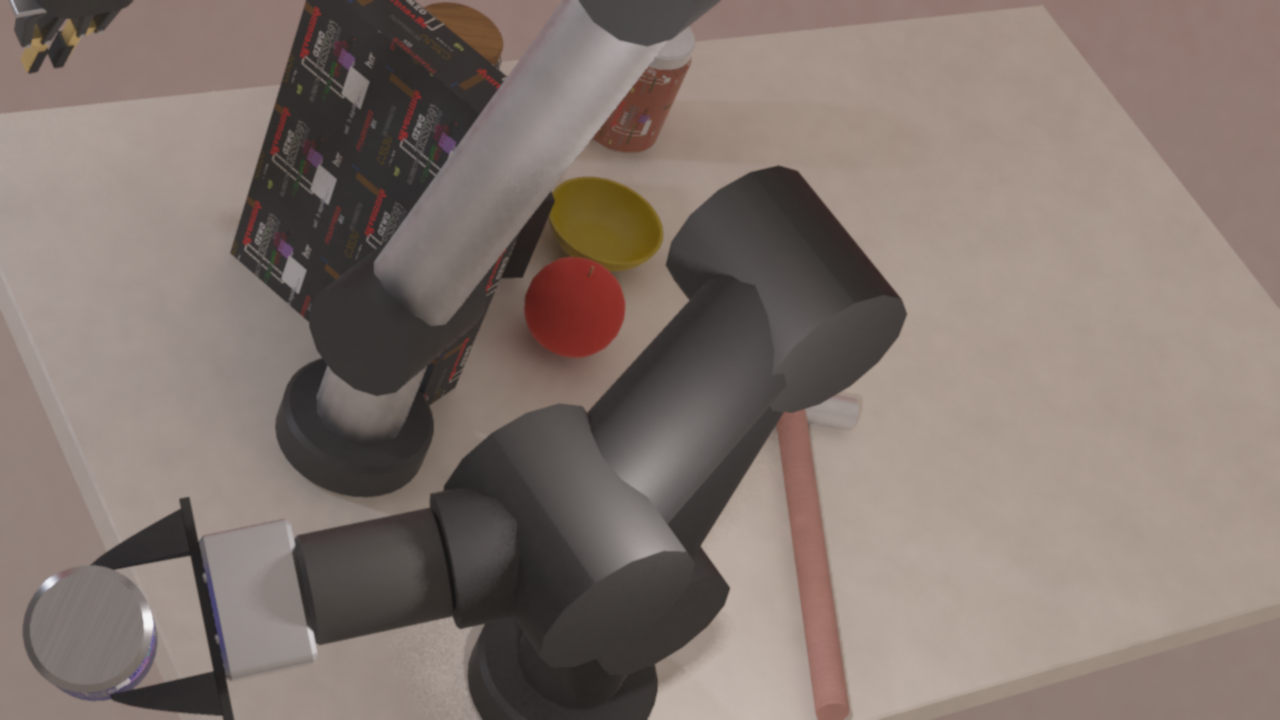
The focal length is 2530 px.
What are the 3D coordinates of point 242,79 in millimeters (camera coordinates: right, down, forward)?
(-544, -384, 3463)

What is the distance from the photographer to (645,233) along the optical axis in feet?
6.956

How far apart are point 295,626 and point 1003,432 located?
0.908 meters

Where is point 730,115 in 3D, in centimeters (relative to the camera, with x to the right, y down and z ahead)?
(8.2, -22.1, 228.9)

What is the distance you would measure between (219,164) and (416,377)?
337 mm

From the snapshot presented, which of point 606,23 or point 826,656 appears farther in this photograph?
point 826,656

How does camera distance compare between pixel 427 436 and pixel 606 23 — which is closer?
pixel 606 23

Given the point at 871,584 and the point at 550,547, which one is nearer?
the point at 550,547

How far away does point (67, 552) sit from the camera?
2.851 m

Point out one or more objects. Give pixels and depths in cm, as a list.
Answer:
- can (90,632): 130.9 cm
- hammer (815,550): 193.0 cm

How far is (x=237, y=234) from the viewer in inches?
77.06

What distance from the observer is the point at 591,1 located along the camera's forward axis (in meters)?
1.491

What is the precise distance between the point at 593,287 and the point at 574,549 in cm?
63.3

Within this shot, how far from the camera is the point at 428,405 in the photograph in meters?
1.891

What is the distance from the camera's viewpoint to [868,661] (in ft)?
6.259

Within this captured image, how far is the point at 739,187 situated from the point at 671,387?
0.458ft

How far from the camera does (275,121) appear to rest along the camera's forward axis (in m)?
1.870

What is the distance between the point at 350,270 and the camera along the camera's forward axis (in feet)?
5.788
